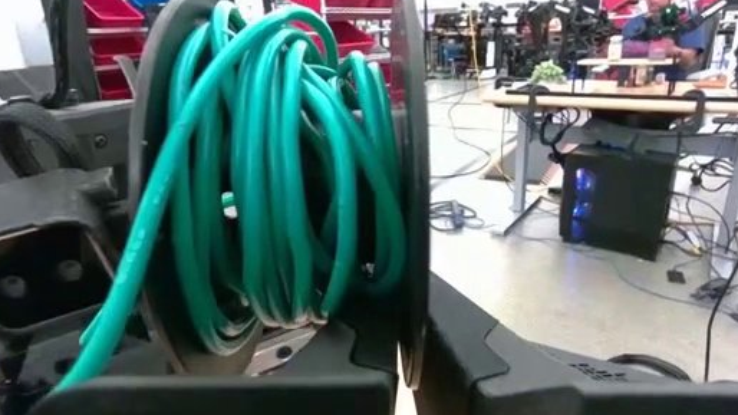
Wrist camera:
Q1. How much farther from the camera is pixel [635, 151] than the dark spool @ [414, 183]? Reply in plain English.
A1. Looks like 213.7 centimeters.

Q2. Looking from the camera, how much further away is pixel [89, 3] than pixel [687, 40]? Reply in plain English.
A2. That's about 144.1 centimeters.

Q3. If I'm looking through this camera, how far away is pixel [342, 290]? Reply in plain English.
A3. It's 8.9 centimeters away.

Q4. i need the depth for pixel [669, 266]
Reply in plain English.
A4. About 219.2 centimeters.

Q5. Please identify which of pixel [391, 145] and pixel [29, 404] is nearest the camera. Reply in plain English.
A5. Pixel [391, 145] is in front.

